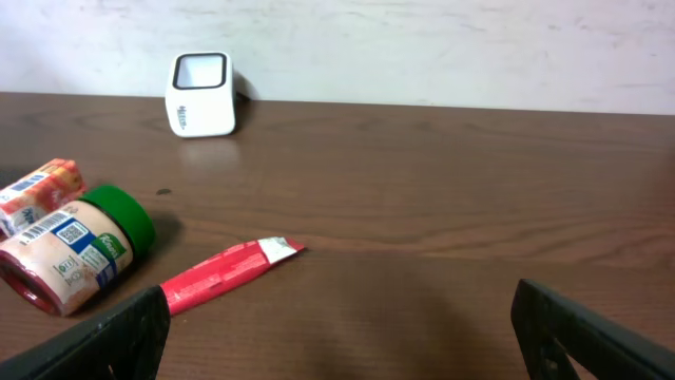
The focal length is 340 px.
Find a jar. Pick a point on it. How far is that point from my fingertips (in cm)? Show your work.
Where the fingertips would meet: at (333, 314), depth: about 9.5 cm
Jar: at (71, 252), depth: about 23.1 cm
Forward = object depth - fingertip depth = 23.1 - 9.5 = 13.6 cm
Right of the fingertips: about -17.9 cm
Down from the fingertips: about 0.9 cm
Distance = sqrt(forward^2 + right^2 + down^2) = sqrt(13.6^2 + (-17.9)^2 + 0.9^2) = 22.5 cm
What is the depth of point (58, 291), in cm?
22.4
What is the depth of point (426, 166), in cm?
42.3
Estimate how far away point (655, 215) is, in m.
0.350
